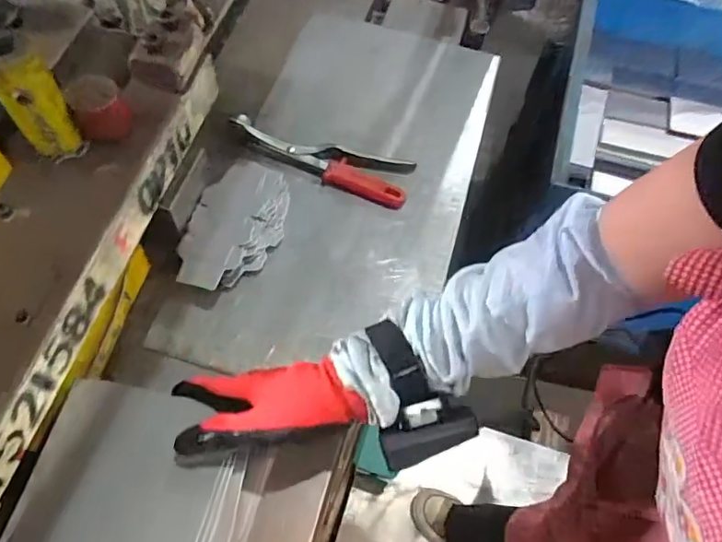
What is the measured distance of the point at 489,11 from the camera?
52.46 inches

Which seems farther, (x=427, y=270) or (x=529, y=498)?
(x=529, y=498)

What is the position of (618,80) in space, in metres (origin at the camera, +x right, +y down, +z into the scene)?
(0.737, -0.545, 1.580)

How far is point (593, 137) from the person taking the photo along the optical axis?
4.926 ft

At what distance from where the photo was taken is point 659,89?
5.179 feet

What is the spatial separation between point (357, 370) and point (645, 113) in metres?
1.51

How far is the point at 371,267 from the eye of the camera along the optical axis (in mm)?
576

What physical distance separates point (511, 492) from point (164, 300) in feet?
3.34

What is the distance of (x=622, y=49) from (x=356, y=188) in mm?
1305

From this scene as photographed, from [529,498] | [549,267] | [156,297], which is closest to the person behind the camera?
[549,267]

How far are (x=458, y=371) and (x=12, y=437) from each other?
0.31 metres

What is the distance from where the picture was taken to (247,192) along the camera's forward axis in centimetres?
55.6

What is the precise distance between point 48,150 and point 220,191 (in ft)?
0.52

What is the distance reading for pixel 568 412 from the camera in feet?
4.56

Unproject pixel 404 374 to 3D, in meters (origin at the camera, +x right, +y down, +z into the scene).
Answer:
(0.031, 0.073, 0.387)

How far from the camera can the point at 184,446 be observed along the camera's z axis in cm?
37.6

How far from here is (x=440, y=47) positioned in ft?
2.36

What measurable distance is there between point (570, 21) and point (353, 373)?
1467 mm

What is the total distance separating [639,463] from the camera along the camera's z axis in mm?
464

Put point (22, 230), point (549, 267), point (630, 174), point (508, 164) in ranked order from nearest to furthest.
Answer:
1. point (549, 267)
2. point (22, 230)
3. point (630, 174)
4. point (508, 164)

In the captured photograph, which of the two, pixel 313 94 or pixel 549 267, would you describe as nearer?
pixel 549 267

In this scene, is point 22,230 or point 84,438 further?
point 84,438

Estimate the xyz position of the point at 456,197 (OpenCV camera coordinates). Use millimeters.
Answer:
(107, -82, 620)
